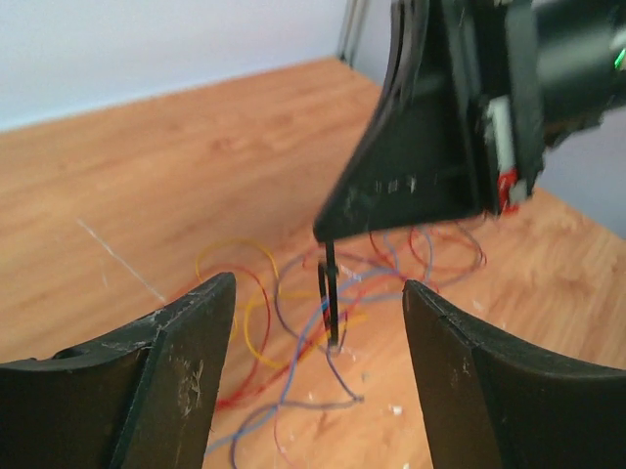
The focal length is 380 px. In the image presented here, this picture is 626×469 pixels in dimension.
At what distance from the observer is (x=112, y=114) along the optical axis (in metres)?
0.523

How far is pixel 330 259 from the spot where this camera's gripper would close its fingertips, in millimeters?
60

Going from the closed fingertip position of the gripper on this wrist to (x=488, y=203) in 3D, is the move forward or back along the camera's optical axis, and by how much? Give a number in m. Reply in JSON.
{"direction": "forward", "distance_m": 0.021}

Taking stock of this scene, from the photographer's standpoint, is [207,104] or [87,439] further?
[207,104]

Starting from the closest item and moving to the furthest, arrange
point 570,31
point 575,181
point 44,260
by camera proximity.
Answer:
point 570,31 < point 44,260 < point 575,181

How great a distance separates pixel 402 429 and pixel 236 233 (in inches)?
9.99

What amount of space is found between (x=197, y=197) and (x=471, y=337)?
0.406 metres

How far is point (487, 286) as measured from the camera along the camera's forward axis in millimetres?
437

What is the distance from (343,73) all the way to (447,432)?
74.4 cm

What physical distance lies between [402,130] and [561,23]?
0.072 m

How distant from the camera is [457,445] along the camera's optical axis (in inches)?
3.43

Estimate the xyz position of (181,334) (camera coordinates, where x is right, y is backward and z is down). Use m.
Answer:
(-0.034, -0.094, 0.024)

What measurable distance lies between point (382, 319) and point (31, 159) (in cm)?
43.7

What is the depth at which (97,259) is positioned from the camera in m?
0.368

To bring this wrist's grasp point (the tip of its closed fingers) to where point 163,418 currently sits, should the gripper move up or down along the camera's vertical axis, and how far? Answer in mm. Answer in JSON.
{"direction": "down", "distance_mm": 21}

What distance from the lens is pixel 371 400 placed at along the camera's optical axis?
32.5cm

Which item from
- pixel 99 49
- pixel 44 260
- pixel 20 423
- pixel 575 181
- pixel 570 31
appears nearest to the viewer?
pixel 20 423

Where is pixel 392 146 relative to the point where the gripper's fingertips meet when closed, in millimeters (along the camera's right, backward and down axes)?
(34, -26, -61)

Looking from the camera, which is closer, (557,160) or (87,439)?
(87,439)

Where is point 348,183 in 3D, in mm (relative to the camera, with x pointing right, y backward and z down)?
(14, -183, -26)

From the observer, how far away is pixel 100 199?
418 mm

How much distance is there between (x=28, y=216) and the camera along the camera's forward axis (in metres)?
0.385

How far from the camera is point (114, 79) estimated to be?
1.759 ft

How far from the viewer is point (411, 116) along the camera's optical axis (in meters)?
0.169

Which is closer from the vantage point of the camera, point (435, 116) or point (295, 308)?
point (435, 116)

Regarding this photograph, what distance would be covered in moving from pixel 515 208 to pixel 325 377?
0.747 feet

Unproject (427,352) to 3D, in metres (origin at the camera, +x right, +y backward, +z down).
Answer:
(0.032, -0.111, 0.033)
